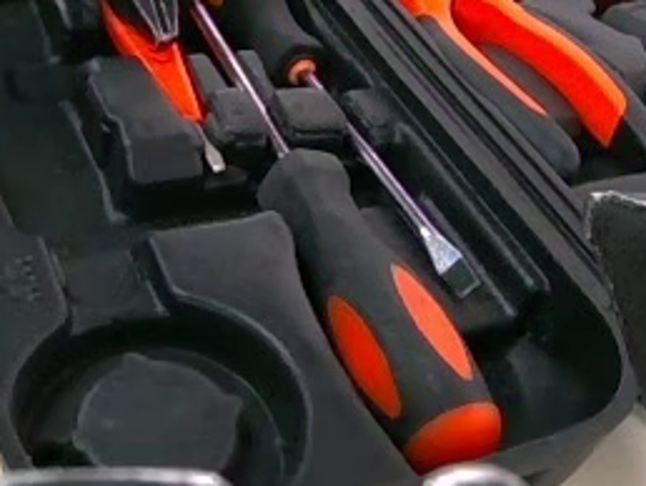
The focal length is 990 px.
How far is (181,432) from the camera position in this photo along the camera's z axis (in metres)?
0.20

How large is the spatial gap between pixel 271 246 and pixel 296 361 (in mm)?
31

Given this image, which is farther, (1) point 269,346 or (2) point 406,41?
(2) point 406,41

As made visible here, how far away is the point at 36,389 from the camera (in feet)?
0.63

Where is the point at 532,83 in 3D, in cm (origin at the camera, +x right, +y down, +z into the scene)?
(6.4, -4.9, 30.9)

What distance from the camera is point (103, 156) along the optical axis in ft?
0.83

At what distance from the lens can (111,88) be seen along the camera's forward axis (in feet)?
0.85

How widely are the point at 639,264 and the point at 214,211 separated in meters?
0.17

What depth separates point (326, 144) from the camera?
26.6 cm

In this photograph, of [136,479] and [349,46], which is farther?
[349,46]

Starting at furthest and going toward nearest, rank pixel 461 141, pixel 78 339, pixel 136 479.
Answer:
pixel 461 141
pixel 78 339
pixel 136 479

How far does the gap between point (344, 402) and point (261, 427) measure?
0.69 inches

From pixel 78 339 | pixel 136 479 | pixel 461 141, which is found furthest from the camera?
pixel 461 141

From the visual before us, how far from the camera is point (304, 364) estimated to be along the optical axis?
20.7cm

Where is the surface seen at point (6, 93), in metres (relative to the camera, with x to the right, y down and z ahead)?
(-0.088, -0.042, 0.268)

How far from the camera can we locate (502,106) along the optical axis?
11.09 inches

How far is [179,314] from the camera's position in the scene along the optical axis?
0.21m

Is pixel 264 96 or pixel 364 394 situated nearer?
pixel 364 394

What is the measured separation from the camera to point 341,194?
24.3 cm

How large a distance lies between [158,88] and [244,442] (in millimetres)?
108

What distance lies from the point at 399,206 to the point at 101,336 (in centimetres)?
9.0

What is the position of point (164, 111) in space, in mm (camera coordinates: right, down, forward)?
(-41, -35, 256)

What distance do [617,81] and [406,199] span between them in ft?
0.29
